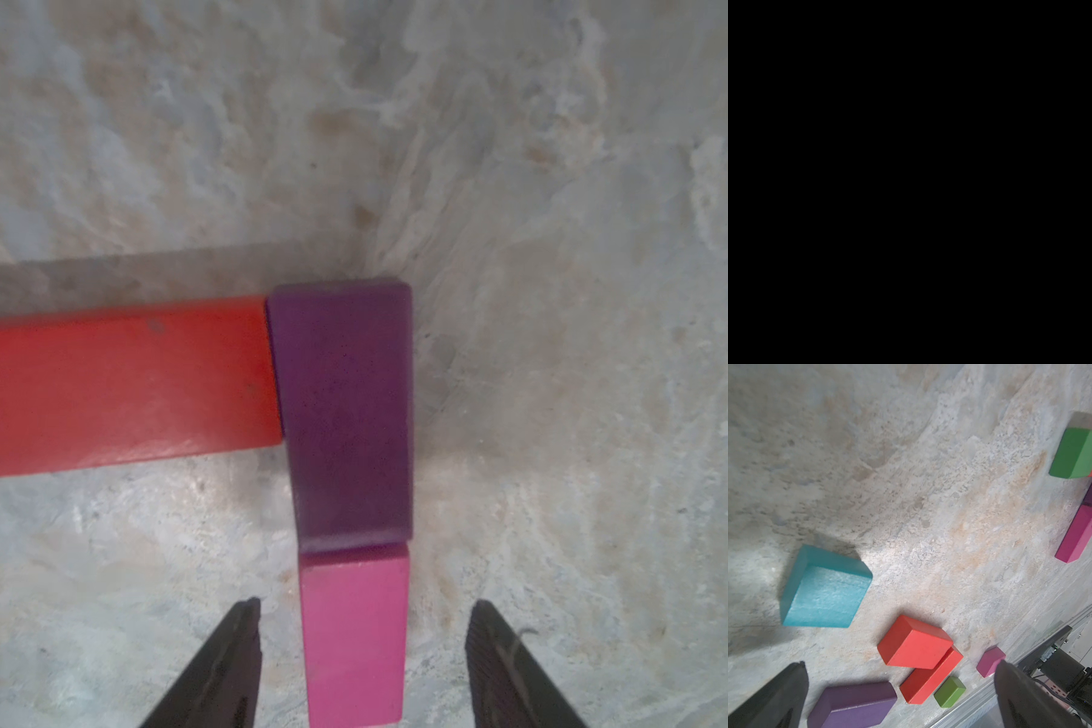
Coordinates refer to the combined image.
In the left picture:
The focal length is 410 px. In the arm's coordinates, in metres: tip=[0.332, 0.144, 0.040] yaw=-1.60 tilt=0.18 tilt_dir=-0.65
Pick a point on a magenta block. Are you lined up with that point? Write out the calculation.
Magenta block: pixel (355, 629)
Where the gripper would land: (360, 577)
Offset right in the picture ≈ -0.002 m
Offset up in the picture ≈ -0.016 m
Picture right, in the arm's axes = (cos(yaw), sin(yaw)) = (cos(-1.60), sin(-1.60)) = (-0.029, -1.000)
Picture up, in the arm's axes = (-sin(yaw), cos(yaw)) = (1.000, -0.029)
Move = offset right × picture right + offset up × picture up = -0.002 × (-0.029, -1.000) + (-0.016) × (1.000, -0.029) = (-0.016, 0.002) m
Goal = tip + move = (0.332, 0.144) + (-0.016, 0.002) = (0.316, 0.146) m
Length of the move = √((-0.016)² + 0.002²) = 0.016 m
Lined up (within 0.02 m)? 0.016 < 0.02, so yes
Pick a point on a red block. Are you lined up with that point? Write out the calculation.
Red block: pixel (112, 389)
Where the gripper would land: (360, 577)
Offset right in the picture ≈ -0.051 m
Offset up in the picture ≈ 0.051 m
Picture right, in the arm's axes = (cos(yaw), sin(yaw)) = (cos(-1.60), sin(-1.60)) = (-0.029, -1.000)
Picture up, in the arm's axes = (-sin(yaw), cos(yaw)) = (1.000, -0.029)
Move = offset right × picture right + offset up × picture up = -0.051 × (-0.029, -1.000) + 0.051 × (1.000, -0.029) = (0.052, 0.050) m
Goal = tip + move = (0.332, 0.144) + (0.052, 0.050) = (0.384, 0.194) m
Length of the move = √(0.052² + 0.050²) = 0.072 m
Lined up (within 0.02 m)? 0.072 ≥ 0.02, so no
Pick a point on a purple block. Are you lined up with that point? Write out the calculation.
Purple block: pixel (343, 411)
Where the gripper would land: (360, 577)
Offset right in the picture ≈ -0.004 m
Offset up in the picture ≈ 0.044 m
Picture right, in the arm's axes = (cos(yaw), sin(yaw)) = (cos(-1.60), sin(-1.60)) = (-0.029, -1.000)
Picture up, in the arm's axes = (-sin(yaw), cos(yaw)) = (1.000, -0.029)
Move = offset right × picture right + offset up × picture up = -0.004 × (-0.029, -1.000) + 0.044 × (1.000, -0.029) = (0.044, 0.003) m
Goal = tip + move = (0.332, 0.144) + (0.044, 0.003) = (0.376, 0.147) m
Length of the move = √(0.044² + 0.003²) = 0.044 m
Lined up (within 0.02 m)? 0.044 ≥ 0.02, so no
